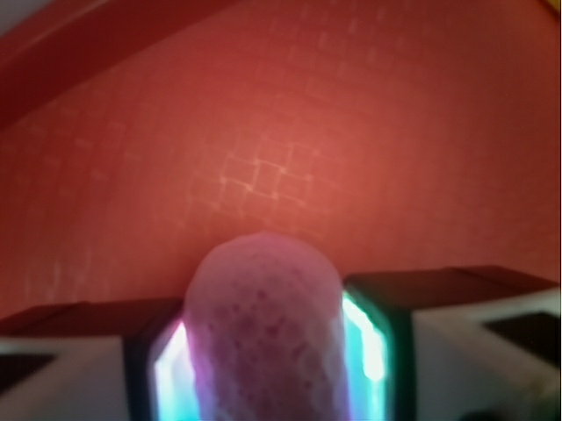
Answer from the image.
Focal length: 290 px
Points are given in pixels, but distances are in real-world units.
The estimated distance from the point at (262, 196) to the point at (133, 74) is 60 mm.
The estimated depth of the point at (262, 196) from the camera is 96 mm.
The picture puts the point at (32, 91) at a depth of 89 mm.
